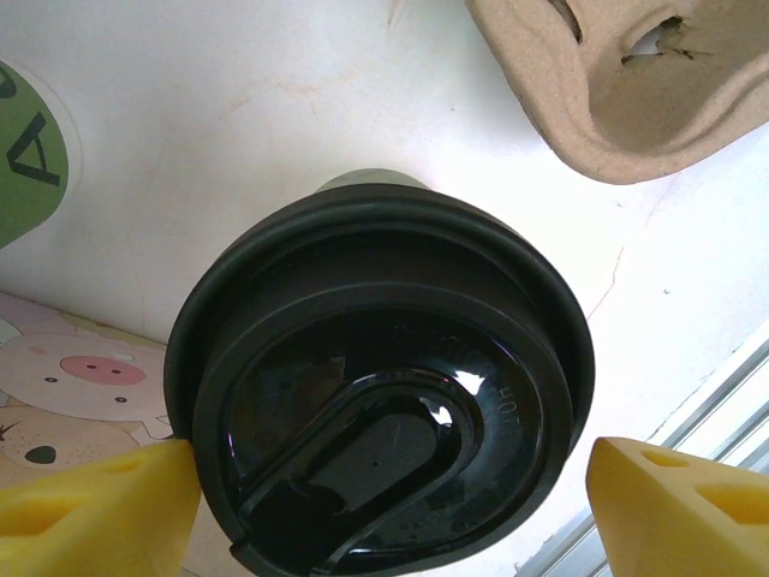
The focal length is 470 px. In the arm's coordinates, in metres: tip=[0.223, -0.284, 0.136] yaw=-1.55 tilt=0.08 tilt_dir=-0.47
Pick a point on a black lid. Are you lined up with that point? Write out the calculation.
Black lid: pixel (380, 357)
Where the gripper would land: (393, 463)
Offset right in the picture: about -0.001 m
Offset up in the picture: about 0.027 m
Picture right, in the arm's axes = (cos(yaw), sin(yaw)) = (cos(-1.55), sin(-1.55)) = (0.021, -1.000)
Picture up, in the arm's axes = (-sin(yaw), cos(yaw)) = (1.000, 0.021)
Move = offset right * picture right + offset up * picture up = -0.001 * (0.021, -1.000) + 0.027 * (1.000, 0.021) = (0.027, 0.002) m
Goal = tip + move = (0.223, -0.284) + (0.027, 0.002) = (0.250, -0.282) m
Distance to move = sqrt(0.027^2 + 0.002^2) = 0.027 m
Lined up (within 0.02 m)? 0.027 >= 0.02, so no
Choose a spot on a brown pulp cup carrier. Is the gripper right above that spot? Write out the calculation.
Brown pulp cup carrier: pixel (629, 117)
Where the gripper would land: (393, 463)
Offset right in the picture: about 0.078 m
Offset up in the picture: about 0.061 m
Picture right, in the arm's axes = (cos(yaw), sin(yaw)) = (cos(-1.55), sin(-1.55)) = (0.021, -1.000)
Picture up, in the arm's axes = (-sin(yaw), cos(yaw)) = (1.000, 0.021)
Move = offset right * picture right + offset up * picture up = 0.078 * (0.021, -1.000) + 0.061 * (1.000, 0.021) = (0.063, -0.077) m
Goal = tip + move = (0.223, -0.284) + (0.063, -0.077) = (0.286, -0.361) m
Distance to move = sqrt(0.063^2 + (-0.077)^2) = 0.099 m
Lined up (within 0.02 m)? 0.099 >= 0.02, so no
